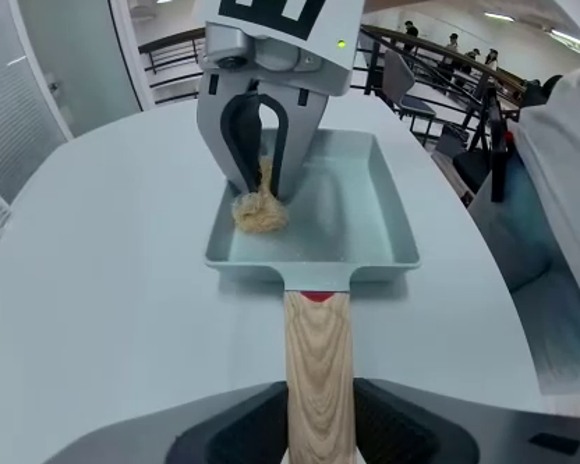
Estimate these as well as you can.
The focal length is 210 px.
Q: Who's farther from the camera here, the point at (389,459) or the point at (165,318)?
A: the point at (165,318)
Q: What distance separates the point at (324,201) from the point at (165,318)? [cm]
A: 18.6 cm
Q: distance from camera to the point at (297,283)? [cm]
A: 12.1 cm
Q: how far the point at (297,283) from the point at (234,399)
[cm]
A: 9.1 cm
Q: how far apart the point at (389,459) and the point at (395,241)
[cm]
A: 16.0 cm
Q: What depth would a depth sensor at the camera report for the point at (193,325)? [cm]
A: 14.7 cm
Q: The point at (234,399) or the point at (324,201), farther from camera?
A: the point at (324,201)
